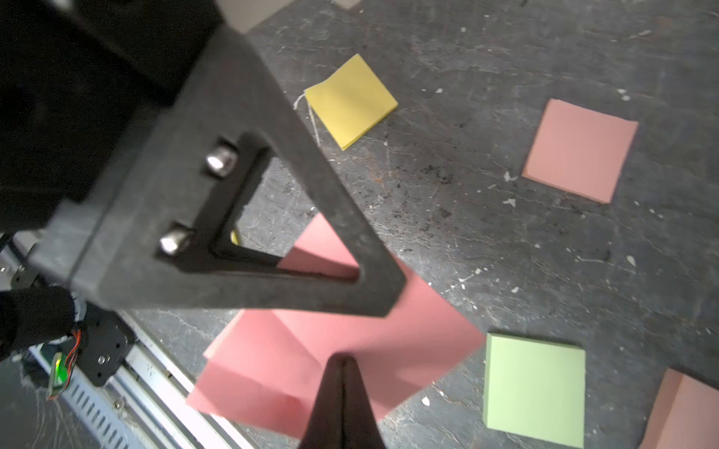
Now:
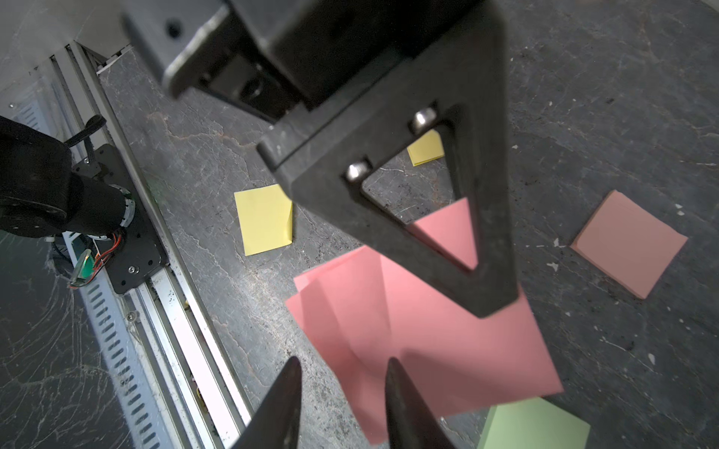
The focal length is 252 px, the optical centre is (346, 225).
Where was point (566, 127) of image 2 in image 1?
[485, 49]
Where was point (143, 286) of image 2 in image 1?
[121, 370]
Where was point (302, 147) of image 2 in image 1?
moved
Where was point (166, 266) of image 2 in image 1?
[136, 342]
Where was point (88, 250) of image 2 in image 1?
[58, 355]
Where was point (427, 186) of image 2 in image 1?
[363, 167]
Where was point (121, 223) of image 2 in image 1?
[76, 318]
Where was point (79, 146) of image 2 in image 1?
[8, 253]
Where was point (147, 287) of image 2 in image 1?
[126, 369]
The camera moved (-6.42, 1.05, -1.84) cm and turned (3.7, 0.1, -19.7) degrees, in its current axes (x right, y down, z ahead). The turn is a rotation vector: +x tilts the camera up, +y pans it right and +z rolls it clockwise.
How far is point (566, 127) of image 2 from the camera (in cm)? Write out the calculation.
In image 1: (485, 49)
Lens distortion: small, but non-square pixels can throw off triangulation
Depth by eye ≈ 30.1 cm
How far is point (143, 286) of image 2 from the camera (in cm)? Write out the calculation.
In image 1: (121, 370)
Lens distortion: small, but non-square pixels can throw off triangulation
Depth by eye ≈ 31.9 cm
